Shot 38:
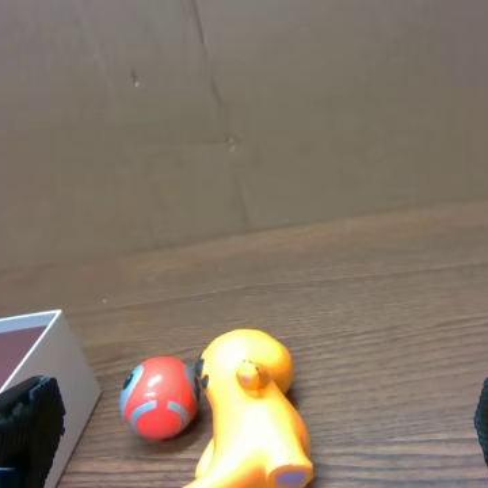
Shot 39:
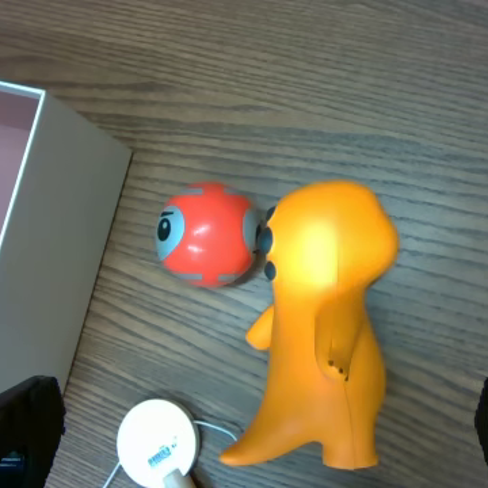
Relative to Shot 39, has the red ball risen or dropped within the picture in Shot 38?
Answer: dropped
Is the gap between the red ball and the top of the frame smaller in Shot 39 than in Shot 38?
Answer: yes
